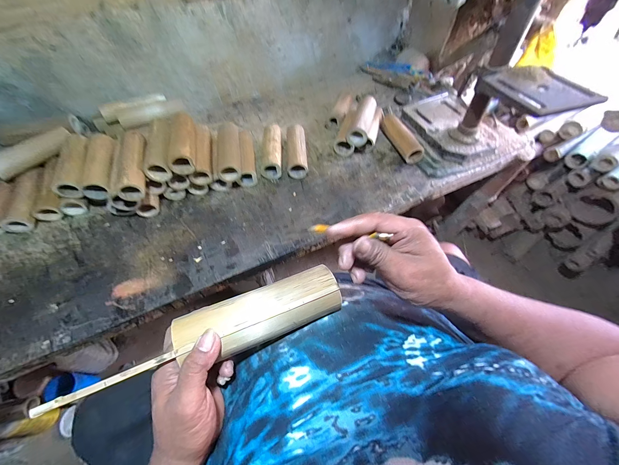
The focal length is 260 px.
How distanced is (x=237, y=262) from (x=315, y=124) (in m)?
0.556

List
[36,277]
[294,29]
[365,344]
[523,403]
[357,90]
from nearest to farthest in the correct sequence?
[523,403], [365,344], [36,277], [294,29], [357,90]

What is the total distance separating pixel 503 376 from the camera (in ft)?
0.721

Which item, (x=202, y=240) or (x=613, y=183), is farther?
(x=613, y=183)

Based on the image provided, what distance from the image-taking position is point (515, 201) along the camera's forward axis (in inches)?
41.41

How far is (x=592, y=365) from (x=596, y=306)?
4.007ft

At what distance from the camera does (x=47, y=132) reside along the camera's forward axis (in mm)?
677

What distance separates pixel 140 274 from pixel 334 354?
19.75 inches

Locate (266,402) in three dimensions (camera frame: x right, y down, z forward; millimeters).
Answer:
(-43, 167, 258)

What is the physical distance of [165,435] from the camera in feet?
0.739

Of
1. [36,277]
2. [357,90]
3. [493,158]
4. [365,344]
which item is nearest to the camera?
[365,344]

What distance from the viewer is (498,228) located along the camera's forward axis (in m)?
1.047

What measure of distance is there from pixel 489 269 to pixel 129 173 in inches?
55.03

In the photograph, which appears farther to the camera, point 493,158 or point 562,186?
point 562,186

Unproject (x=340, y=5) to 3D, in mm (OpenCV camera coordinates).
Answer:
(105, -774, 892)

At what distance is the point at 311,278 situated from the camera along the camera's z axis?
303 mm

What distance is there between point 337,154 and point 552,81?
1.598 feet

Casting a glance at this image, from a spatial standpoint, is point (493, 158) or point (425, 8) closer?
point (493, 158)

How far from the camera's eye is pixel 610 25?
159.7 cm

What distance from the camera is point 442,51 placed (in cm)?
95.6

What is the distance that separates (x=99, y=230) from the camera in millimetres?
635

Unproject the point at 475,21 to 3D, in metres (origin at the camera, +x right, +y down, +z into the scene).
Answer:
(0.542, -0.688, 0.855)

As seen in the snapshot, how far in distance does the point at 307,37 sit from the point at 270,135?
456mm
